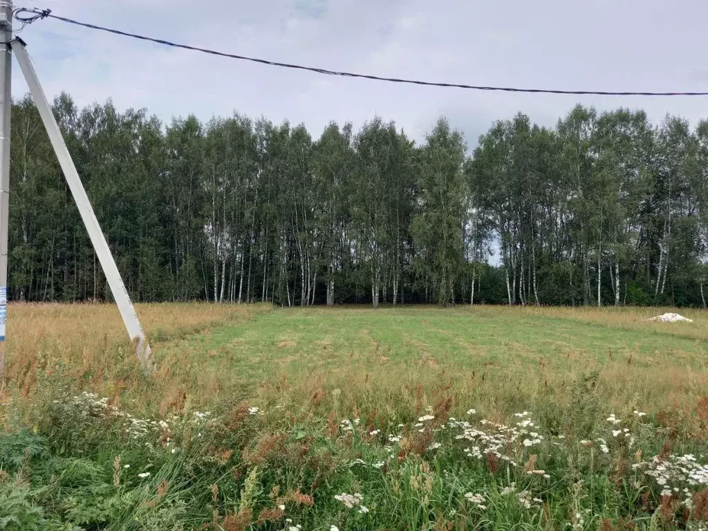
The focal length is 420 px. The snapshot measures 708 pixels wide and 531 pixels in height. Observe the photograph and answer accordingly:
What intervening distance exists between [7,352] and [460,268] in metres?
31.6

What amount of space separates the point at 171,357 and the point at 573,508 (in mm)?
7743

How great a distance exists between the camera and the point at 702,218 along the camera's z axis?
34.0 metres

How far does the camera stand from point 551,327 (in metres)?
19.3

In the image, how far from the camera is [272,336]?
14.2m

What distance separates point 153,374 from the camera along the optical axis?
6.40 meters

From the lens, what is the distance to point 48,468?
110 inches

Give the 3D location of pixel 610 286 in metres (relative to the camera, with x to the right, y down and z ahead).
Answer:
(25.03, 2.05, 41.16)

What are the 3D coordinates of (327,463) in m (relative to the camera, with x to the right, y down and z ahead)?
(-0.19, 1.43, 3.06)

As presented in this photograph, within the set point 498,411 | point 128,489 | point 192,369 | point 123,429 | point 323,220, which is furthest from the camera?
point 323,220

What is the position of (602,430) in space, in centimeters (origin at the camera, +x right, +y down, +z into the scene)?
(229, 152, 389)

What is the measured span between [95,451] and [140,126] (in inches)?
1742

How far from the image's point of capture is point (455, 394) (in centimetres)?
570

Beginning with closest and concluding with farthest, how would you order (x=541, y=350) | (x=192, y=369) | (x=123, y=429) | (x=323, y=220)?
(x=123, y=429)
(x=192, y=369)
(x=541, y=350)
(x=323, y=220)

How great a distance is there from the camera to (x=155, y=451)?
313cm

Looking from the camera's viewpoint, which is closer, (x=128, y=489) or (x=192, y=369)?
(x=128, y=489)

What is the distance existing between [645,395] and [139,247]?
1572 inches

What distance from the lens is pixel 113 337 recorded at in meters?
9.49

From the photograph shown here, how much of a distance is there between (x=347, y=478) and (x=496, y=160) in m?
41.6

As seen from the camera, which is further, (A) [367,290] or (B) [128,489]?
(A) [367,290]

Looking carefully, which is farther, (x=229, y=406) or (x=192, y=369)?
(x=192, y=369)

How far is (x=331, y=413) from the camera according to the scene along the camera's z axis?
4.11 m

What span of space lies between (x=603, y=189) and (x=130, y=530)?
128 ft
